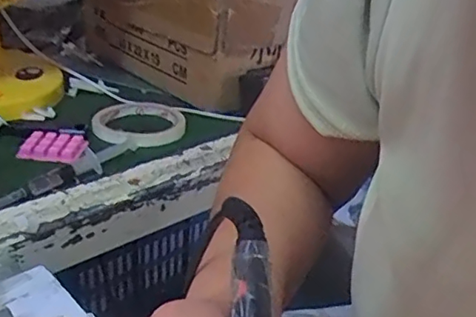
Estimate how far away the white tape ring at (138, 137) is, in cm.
62.1
